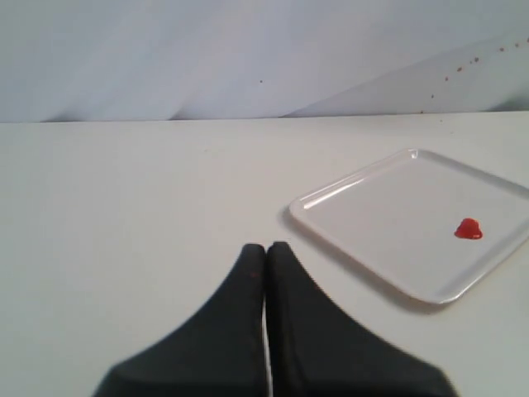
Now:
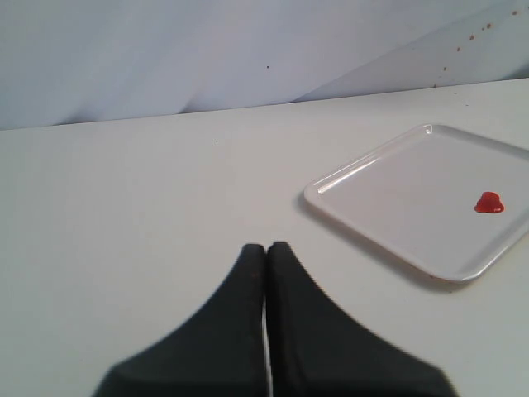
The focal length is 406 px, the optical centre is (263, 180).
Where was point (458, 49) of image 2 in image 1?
[446, 78]
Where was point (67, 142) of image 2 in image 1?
[53, 140]
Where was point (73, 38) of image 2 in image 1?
[68, 37]
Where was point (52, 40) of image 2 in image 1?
[47, 37]
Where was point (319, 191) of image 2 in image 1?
[305, 207]
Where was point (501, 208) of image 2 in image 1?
[480, 235]
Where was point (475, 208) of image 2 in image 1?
[455, 233]
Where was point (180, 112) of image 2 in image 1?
[171, 118]
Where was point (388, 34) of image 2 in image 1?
[380, 59]
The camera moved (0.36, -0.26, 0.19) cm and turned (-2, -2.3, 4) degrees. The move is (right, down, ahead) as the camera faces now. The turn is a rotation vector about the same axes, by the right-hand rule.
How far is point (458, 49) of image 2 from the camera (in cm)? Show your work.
Same point in image 1: (446, 78)
Lens distortion: small
Without the rotation = (446, 78) rotated by (2, 2.3, -4) degrees = (460, 47)
Parallax in x = 460 − 458 = 2 px, too small to triangulate
Estimated depth ≈ 64.3 cm
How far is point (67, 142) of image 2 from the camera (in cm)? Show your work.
Same point in image 1: (53, 140)
Lens distortion: small
Without the rotation = (53, 140) rotated by (2, 2.3, -4) degrees = (70, 141)
Parallax in x = 70 − 67 = 3 px, too small to triangulate
Estimated depth ≈ 63.0 cm
